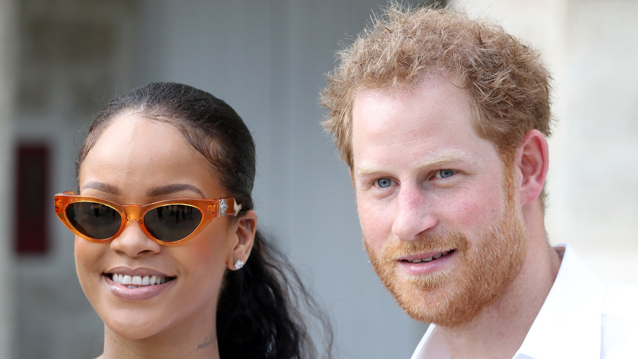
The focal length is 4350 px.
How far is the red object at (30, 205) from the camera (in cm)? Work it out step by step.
Endpoints: (32, 142), (32, 254)
Physical size ≈ 12.6 cm
Apparent size = 254 − 142 = 112 px
Distance from the camera = focal length × physical size / apparent size = 4350 × 12.6 / 112 = 489.4 cm
